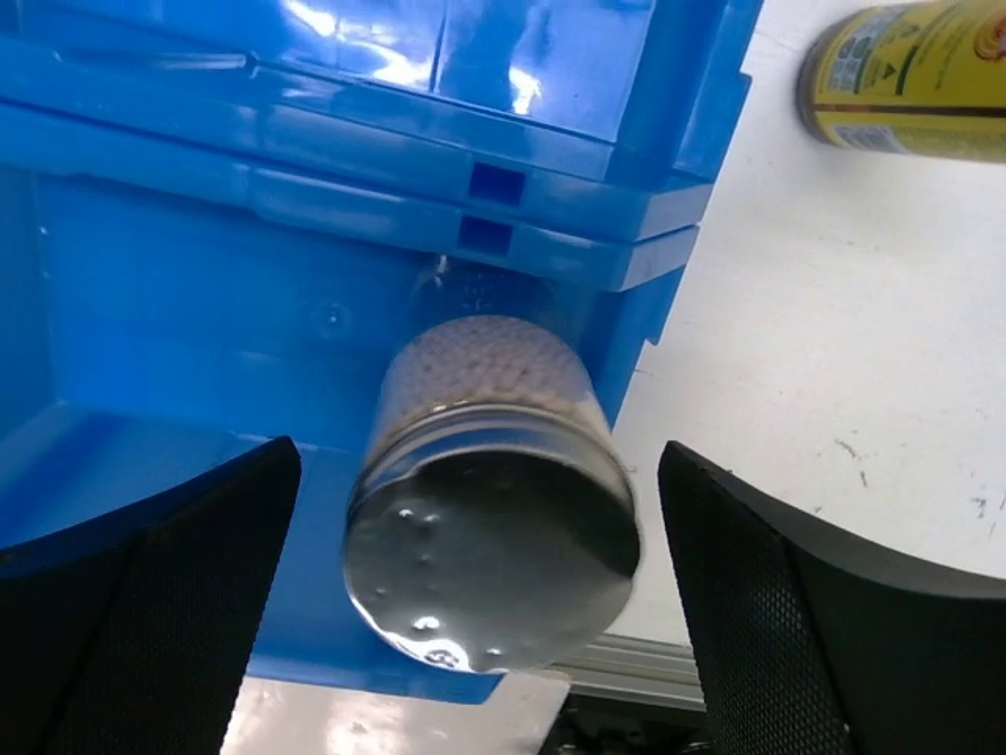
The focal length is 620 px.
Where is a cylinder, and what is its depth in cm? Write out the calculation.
Location: (491, 554)
Opposite edges: (373, 441), (634, 512)
Size in the image = √((634 − 373)² + (512 − 441)²) = 270 px
Physical size ≈ 5.1 cm
Depth = focal length × physical size / size in the image = 620 × 5.1 / 270 = 11.7 cm
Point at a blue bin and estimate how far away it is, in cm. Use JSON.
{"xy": [208, 279], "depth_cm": 24.1}
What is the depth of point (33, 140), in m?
0.12
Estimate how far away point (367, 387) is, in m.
0.27
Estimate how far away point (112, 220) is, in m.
0.23
